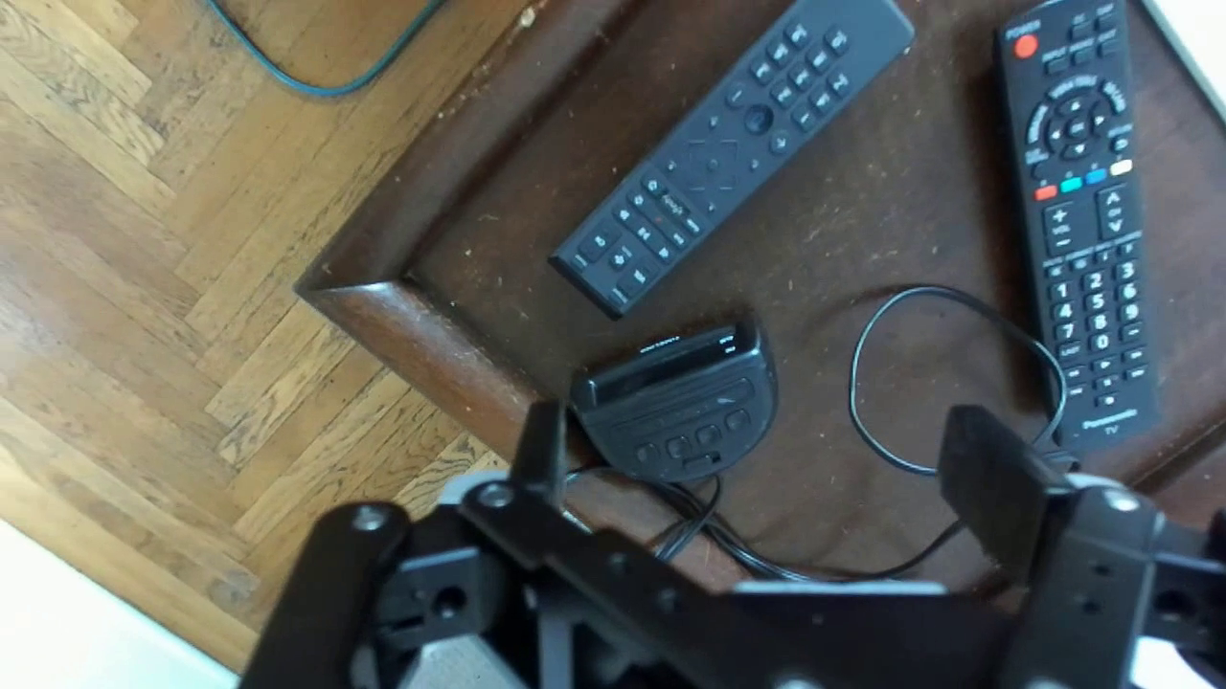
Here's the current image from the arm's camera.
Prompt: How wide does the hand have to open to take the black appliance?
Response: 0.092 m

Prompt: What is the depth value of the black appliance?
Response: 0.329 m

